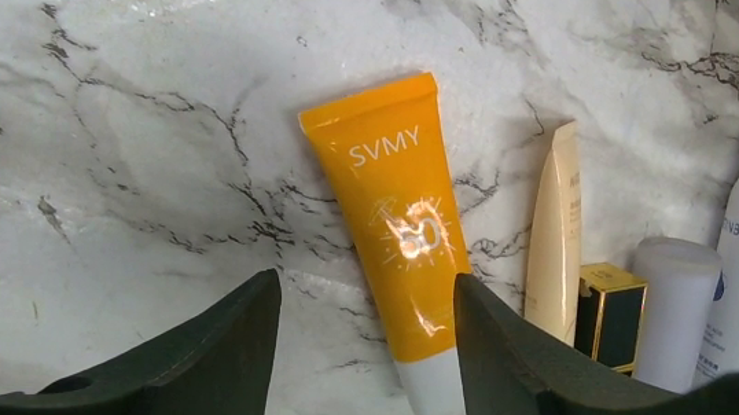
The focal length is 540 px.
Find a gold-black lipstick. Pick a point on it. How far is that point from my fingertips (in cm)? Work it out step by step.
Where the fingertips would meet: at (366, 285), depth ~ 14.9 cm
Gold-black lipstick: at (611, 319), depth ~ 20.6 cm
Forward = object depth - fingertip depth = 20.6 - 14.9 = 5.7 cm
Right of the fingertips ~ 9.2 cm
Down from the fingertips ~ 2.0 cm
Distance = sqrt(forward**2 + right**2 + down**2) = sqrt(5.7**2 + 9.2**2 + 2.0**2) = 11.0 cm
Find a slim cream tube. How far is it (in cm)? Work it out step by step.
Location: (555, 231)
Opposite edges: (531, 230), (580, 234)
Apparent span = sqrt((580 - 531)**2 + (234 - 230)**2) = 49 px
True span ~ 1.8 cm
Distance from the camera = focal length * true span / apparent span = 540 * 1.8 / 49 = 19.8 cm
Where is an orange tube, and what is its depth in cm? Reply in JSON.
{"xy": [393, 241], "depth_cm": 17.1}
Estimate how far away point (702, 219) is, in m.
0.240
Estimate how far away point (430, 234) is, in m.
0.174
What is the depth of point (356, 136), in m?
0.164
